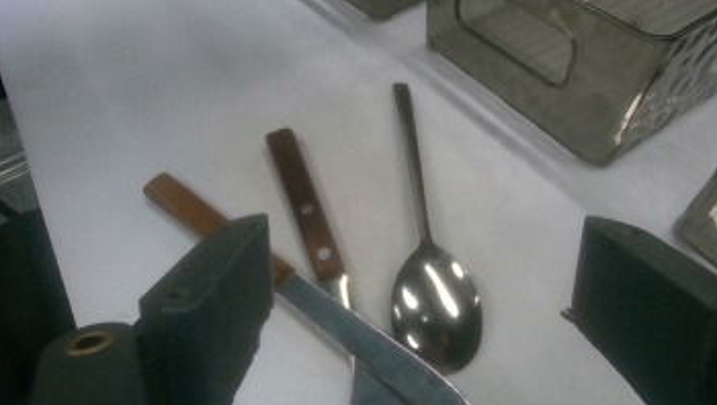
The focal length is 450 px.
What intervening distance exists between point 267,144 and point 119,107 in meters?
0.115

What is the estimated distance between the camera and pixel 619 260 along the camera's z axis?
79 millimetres

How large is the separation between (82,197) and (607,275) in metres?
0.255

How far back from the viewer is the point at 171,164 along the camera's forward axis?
0.839 feet

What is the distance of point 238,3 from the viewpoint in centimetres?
36.2

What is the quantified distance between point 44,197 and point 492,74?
0.850 feet

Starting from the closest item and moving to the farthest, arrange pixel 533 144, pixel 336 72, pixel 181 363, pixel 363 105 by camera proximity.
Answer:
1. pixel 181 363
2. pixel 533 144
3. pixel 363 105
4. pixel 336 72

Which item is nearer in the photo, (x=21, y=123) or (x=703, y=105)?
(x=703, y=105)

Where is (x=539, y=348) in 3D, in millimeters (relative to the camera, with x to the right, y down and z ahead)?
(73, 59, 174)

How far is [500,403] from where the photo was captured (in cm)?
16.3

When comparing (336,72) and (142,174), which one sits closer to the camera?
(142,174)

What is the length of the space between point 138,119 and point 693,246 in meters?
0.309

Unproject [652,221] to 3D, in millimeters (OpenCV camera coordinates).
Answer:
(141, 9, 205)

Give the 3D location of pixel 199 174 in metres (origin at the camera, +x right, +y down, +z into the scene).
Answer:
(-0.087, -0.015, 0.249)

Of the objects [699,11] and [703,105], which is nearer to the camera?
[703,105]

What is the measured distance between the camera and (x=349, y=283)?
0.198 metres

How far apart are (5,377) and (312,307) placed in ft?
0.573

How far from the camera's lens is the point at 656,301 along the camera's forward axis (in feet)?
0.232

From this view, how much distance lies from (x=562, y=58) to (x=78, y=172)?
271 millimetres

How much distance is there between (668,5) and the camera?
0.312 metres

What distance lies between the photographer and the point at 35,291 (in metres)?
0.272

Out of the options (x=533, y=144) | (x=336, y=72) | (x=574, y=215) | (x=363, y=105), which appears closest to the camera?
(x=574, y=215)

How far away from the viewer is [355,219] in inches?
8.73
